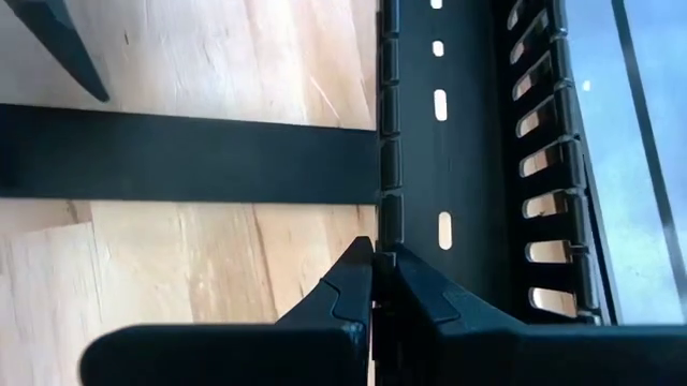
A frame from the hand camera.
As the crow flies, the slotted channel located at <472, 161> to pixel <71, 93> is 8.9 in.
As the crow flies, pixel <5, 133> to pixel <25, 140> is 0.4 in.
As the crow flies, pixel <64, 299> to pixel <301, 106> is 7.1 in.
As the crow flies, pixel <115, 125> to pixel <510, 173> is 8.6 in.
In camera coordinates, the slotted channel located at <472, 161> has a depth of 5.9 in.
Pixel <64, 299> has a depth from the camera of 7.6 in.
Subtracting the depth of pixel <510, 173> from that of pixel <71, 93> gives 2.1 in.
The distance between the lens and pixel <5, 133> is 7.5 in.
